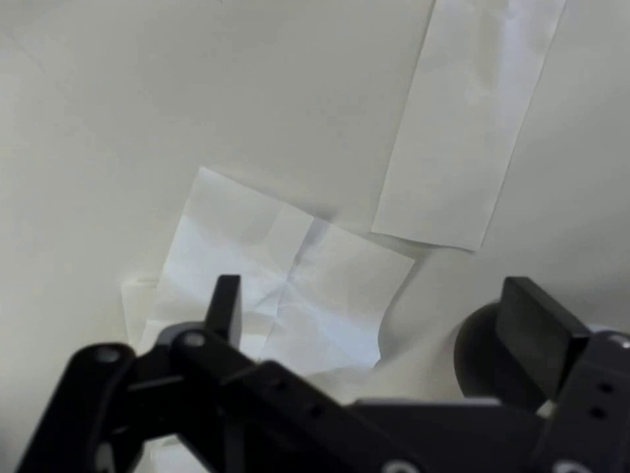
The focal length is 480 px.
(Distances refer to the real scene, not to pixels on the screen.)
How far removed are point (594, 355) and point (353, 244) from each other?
23.1 centimetres

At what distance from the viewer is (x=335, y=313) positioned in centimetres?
34.6

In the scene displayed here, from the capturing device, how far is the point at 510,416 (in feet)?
0.313

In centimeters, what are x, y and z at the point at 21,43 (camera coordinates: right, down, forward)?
(-16.8, -11.1, 26.4)

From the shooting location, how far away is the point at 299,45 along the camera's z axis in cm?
29.3

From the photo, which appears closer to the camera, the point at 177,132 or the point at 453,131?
the point at 177,132

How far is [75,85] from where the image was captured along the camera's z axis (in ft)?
0.908

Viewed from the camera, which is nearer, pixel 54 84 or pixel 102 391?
pixel 102 391

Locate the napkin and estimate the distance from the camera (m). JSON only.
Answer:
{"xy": [340, 296], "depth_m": 0.344}

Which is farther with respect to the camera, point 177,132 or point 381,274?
point 381,274

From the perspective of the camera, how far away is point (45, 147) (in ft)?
0.935

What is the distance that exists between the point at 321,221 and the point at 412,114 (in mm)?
91

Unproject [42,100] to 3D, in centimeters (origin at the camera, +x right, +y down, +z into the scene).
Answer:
(-16.3, -8.2, 27.6)

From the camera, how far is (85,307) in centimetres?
32.4

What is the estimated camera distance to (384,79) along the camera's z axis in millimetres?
309

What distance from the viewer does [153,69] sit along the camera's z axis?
0.926ft

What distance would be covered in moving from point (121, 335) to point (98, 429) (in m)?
0.275

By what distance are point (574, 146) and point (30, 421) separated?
44.0 cm
